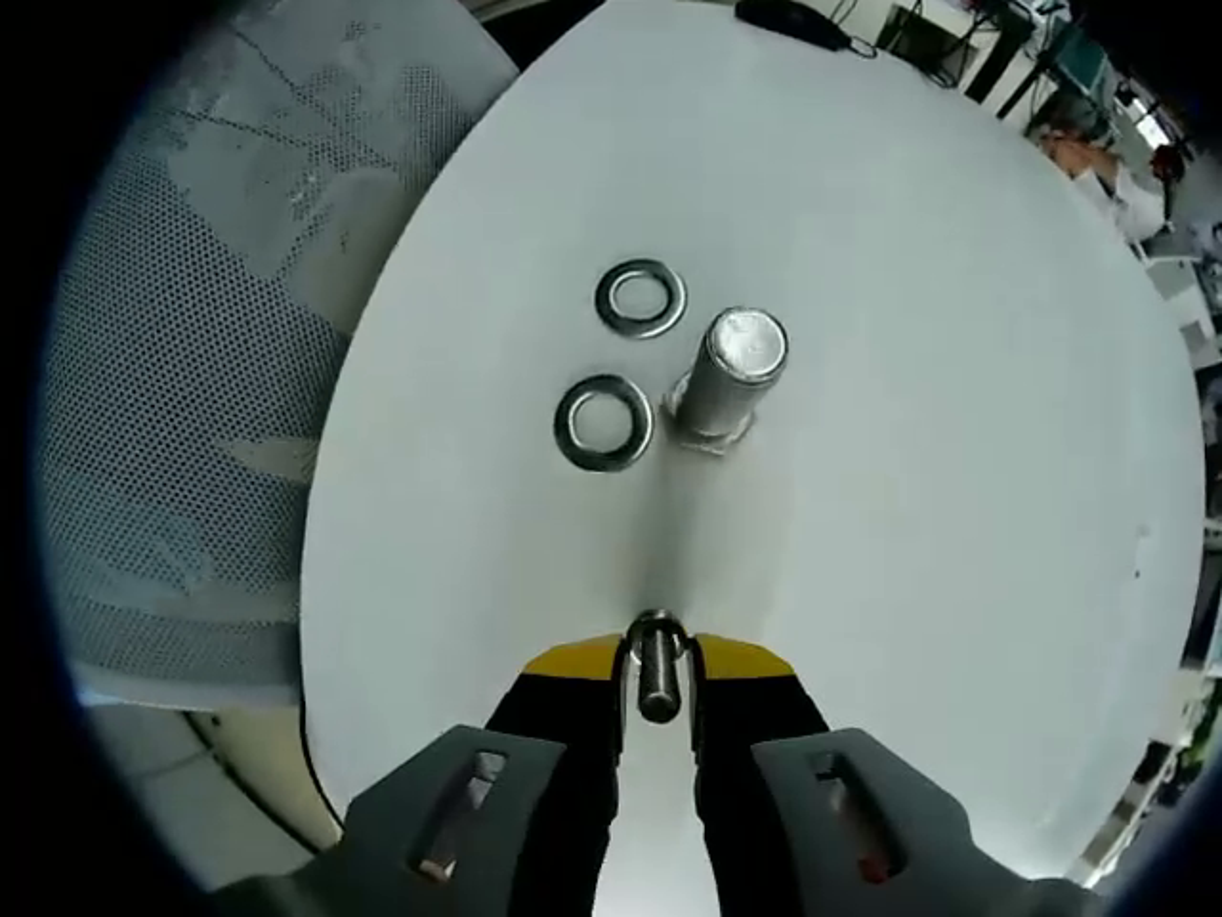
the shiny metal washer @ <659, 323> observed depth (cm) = 15.1
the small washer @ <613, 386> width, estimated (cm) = 3.7
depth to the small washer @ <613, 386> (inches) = 5.8
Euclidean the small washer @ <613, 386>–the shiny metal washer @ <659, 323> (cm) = 3.1
